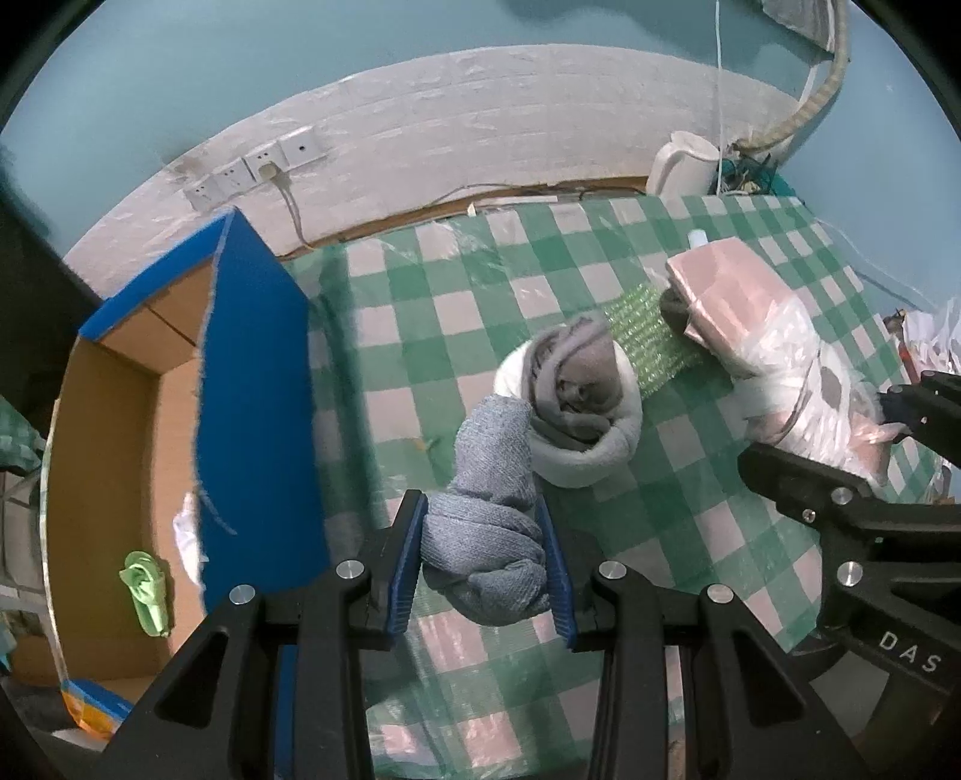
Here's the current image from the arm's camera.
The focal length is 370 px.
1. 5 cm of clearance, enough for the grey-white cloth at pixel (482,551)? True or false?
True
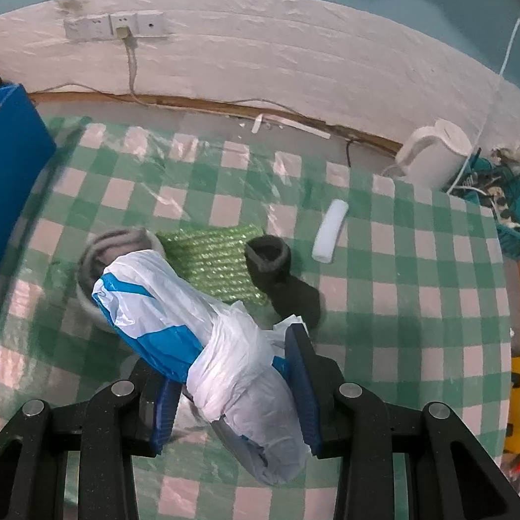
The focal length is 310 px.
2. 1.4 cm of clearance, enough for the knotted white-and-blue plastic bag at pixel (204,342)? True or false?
False
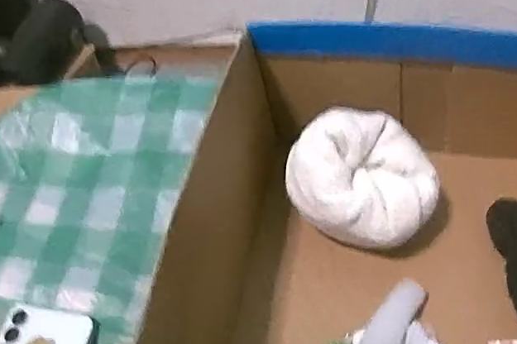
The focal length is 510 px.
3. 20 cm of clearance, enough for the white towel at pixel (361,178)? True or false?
True
